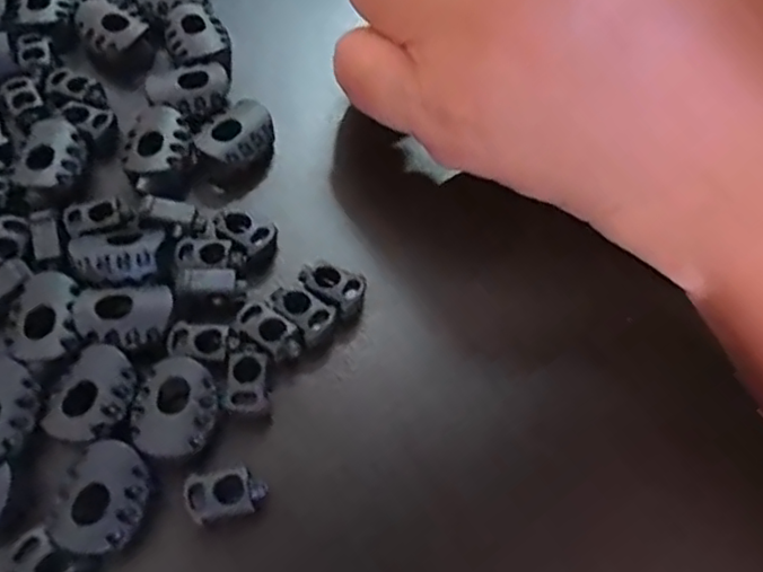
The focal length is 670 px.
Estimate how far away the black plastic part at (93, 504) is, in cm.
12.9
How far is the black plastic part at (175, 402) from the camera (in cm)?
13.9
